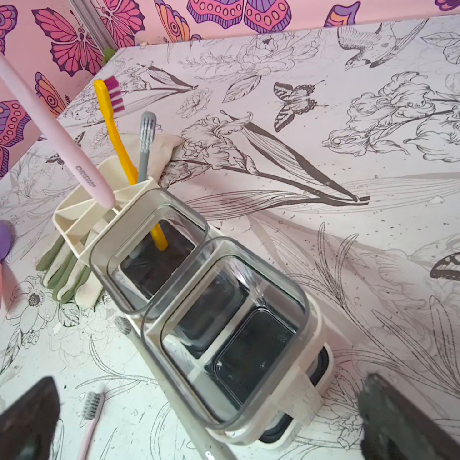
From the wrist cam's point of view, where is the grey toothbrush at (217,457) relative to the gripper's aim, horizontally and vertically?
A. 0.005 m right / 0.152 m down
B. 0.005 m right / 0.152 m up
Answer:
A. 0.005 m right / 0.152 m down
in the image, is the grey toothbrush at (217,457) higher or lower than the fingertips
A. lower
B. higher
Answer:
A. lower
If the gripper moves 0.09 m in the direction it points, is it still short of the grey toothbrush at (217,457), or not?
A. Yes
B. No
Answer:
B. No
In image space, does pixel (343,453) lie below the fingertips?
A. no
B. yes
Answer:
B. yes
